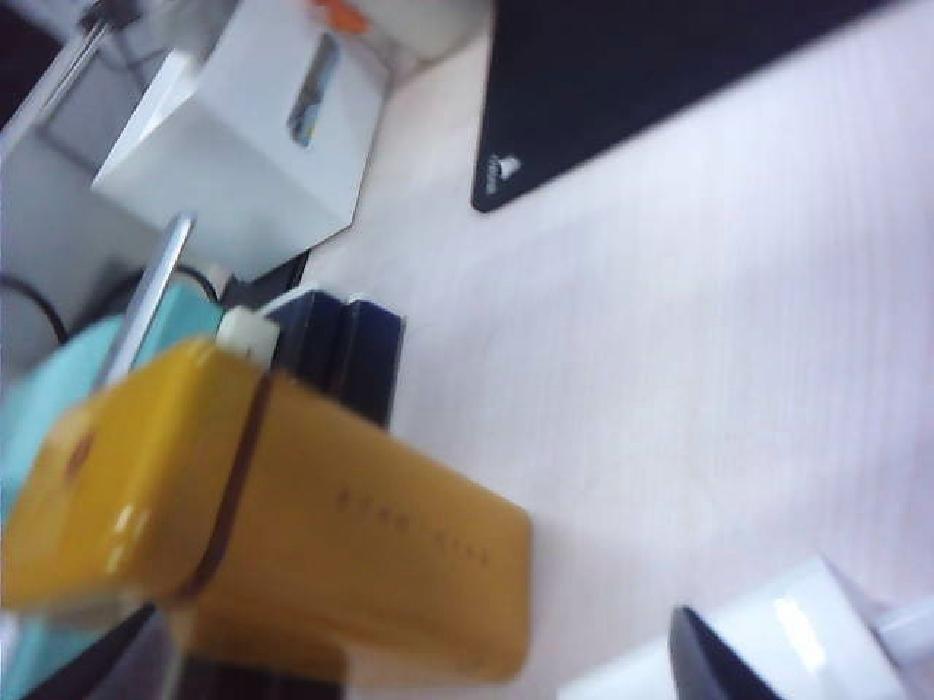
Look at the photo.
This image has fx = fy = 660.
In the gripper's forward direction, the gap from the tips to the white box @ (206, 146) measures 0.341 m.
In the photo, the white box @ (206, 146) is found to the left of the gripper.
